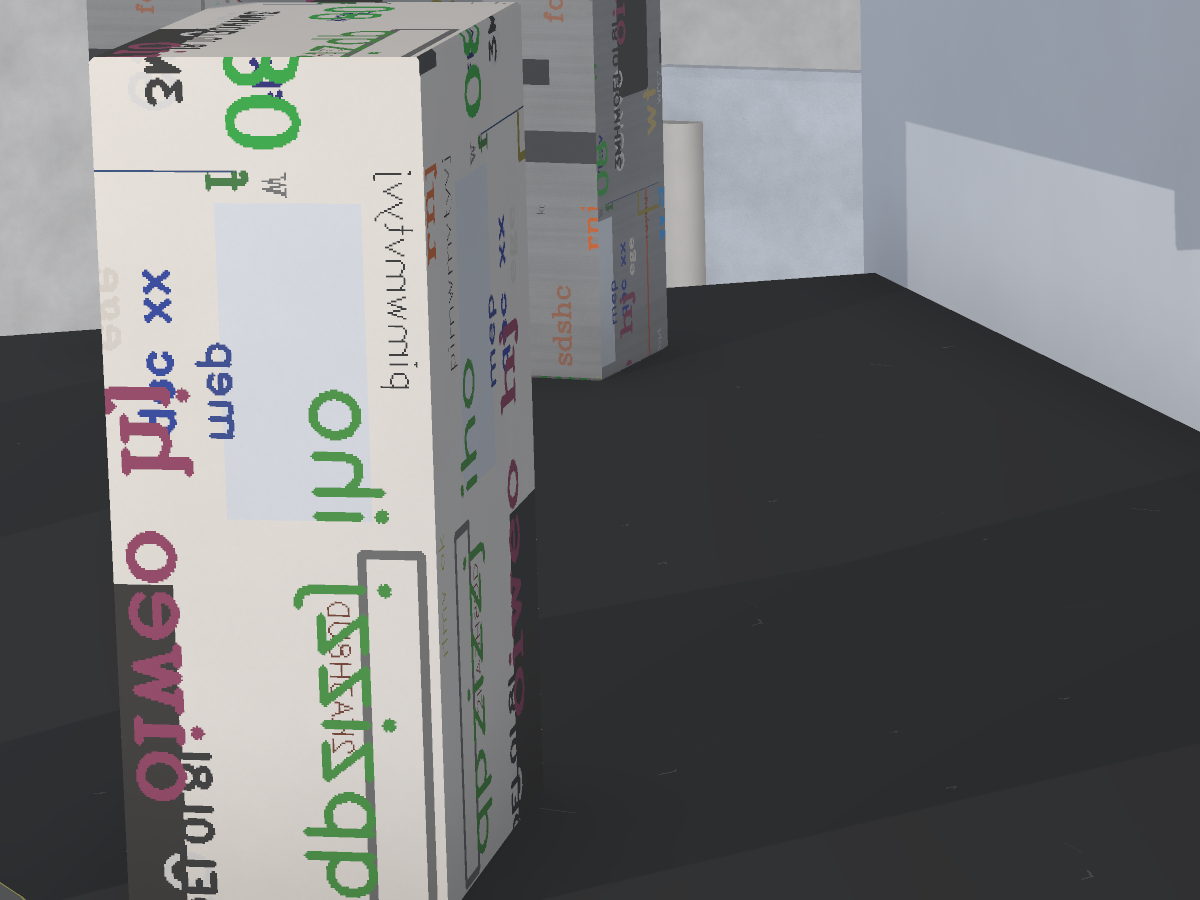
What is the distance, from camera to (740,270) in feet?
8.72

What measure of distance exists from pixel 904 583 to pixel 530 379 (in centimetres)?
21.9

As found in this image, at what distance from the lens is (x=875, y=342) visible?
1478 millimetres

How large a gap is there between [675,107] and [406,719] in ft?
5.84

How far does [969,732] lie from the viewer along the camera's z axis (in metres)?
1.02

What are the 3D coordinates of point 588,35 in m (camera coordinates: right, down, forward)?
(-0.003, -0.125, 1.405)

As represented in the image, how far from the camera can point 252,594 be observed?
35.16 inches

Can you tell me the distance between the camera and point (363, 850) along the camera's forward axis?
900mm

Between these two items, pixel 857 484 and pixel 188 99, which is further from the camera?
pixel 857 484

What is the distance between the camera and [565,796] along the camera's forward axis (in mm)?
982

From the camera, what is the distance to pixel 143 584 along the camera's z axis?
0.90m

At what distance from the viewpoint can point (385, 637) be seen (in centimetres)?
89.0

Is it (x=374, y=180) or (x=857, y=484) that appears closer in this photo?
(x=374, y=180)

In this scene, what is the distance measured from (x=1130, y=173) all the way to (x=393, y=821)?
0.53 m

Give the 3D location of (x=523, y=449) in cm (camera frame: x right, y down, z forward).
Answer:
(-1.6, 0.0, 96.1)

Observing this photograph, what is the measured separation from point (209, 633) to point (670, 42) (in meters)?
3.59

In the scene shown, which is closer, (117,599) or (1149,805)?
(117,599)
